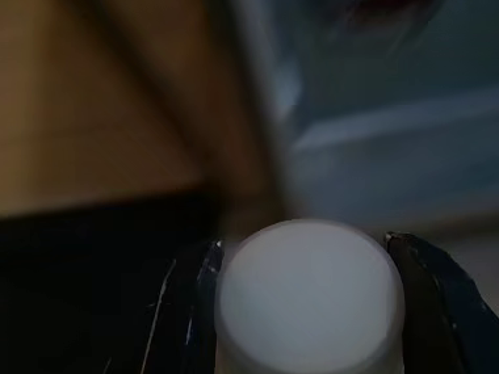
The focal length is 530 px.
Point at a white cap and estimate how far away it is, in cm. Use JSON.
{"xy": [310, 309], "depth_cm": 8.7}
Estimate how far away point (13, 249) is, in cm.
83.8
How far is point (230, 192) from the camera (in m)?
0.743
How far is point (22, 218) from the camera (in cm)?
85.5
